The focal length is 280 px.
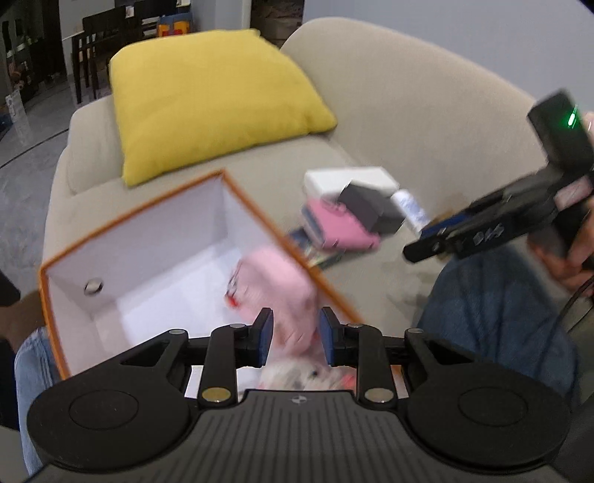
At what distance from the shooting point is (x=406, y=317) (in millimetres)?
320

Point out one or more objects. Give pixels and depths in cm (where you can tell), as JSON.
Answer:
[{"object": "orange box", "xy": [67, 256], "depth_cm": 18.8}, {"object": "white plush toy", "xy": [297, 375]}, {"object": "pink pouch", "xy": [278, 294]}, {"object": "yellow cushion", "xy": [208, 100], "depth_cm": 42.3}]

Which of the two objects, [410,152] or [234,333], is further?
[410,152]

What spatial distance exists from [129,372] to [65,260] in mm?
214

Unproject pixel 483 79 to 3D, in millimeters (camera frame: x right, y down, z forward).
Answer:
(295, -281, 301)

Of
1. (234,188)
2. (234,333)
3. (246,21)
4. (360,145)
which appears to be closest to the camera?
(234,333)

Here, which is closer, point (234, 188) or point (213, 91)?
point (234, 188)

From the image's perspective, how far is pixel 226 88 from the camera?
0.437 m

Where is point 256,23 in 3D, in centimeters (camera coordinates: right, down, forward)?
(-45.1, -236.3, 205.1)

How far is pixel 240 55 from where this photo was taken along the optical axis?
1.497ft

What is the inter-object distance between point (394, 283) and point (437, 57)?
1.326 ft

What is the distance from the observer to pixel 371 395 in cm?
6.1

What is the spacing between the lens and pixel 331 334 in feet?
0.357

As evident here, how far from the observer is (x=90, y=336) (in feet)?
0.721

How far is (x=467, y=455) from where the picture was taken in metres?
0.036

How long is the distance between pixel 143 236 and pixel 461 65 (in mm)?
531

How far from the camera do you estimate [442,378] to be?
63mm

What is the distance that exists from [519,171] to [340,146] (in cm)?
36.2
